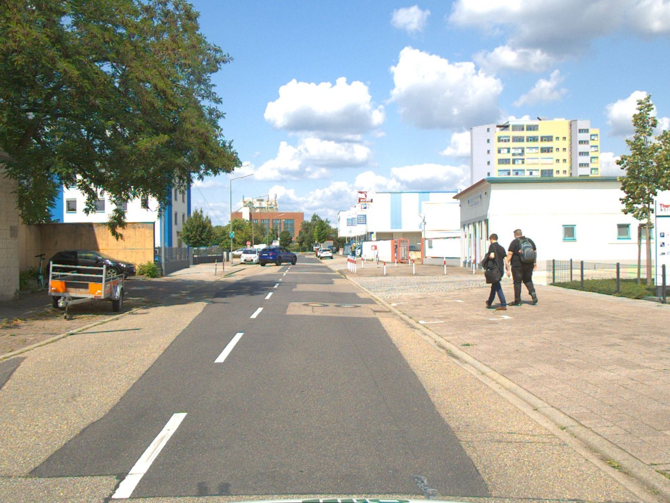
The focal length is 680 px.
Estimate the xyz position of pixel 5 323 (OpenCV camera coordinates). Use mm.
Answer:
(-7398, 1537, 15026)

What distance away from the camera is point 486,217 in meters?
35.5

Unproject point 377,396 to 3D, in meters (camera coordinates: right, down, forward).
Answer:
(0.45, 1.46, 7.14)

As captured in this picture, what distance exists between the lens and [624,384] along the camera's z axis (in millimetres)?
7611

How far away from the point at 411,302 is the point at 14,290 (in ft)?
37.7

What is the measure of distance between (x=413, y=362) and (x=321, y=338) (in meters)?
2.91

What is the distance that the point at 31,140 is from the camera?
2159 cm

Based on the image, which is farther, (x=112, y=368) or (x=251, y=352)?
(x=251, y=352)

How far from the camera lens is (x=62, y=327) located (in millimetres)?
14751

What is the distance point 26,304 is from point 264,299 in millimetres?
6967

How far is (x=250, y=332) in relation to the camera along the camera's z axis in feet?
41.6

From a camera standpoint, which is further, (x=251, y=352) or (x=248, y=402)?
(x=251, y=352)

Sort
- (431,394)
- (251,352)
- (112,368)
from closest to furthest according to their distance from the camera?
(431,394) → (112,368) → (251,352)

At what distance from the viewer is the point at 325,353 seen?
9990 mm

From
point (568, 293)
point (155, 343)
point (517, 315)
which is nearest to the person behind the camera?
point (155, 343)

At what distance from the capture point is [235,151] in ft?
82.9

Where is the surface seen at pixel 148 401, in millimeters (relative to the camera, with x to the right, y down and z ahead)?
(-1907, 1454, 6855)

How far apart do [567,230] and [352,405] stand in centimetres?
3042

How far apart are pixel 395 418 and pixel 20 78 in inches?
574

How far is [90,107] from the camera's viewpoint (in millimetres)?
16675

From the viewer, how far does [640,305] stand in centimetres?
1618

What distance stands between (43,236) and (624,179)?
2909 cm

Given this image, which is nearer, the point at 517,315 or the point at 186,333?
the point at 186,333
